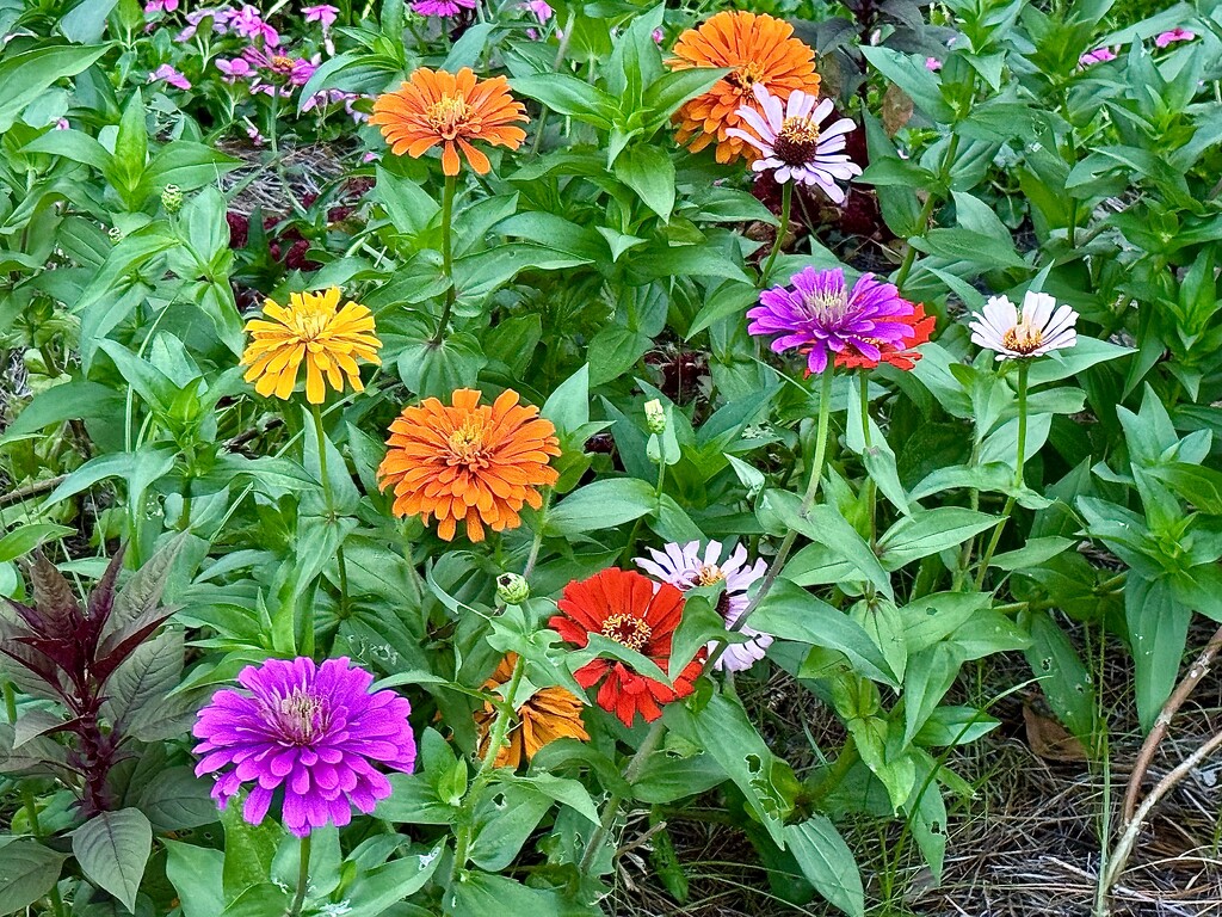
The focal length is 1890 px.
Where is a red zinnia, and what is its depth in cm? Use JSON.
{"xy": [630, 628], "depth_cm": 88.1}
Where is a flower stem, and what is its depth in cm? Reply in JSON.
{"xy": [802, 514], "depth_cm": 85.5}
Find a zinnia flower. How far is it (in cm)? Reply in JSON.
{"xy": [304, 743], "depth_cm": 71.1}
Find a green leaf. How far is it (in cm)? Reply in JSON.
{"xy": [820, 628], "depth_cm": 84.5}
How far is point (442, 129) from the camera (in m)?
0.937
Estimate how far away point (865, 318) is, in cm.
82.2
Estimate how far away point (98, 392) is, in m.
1.058
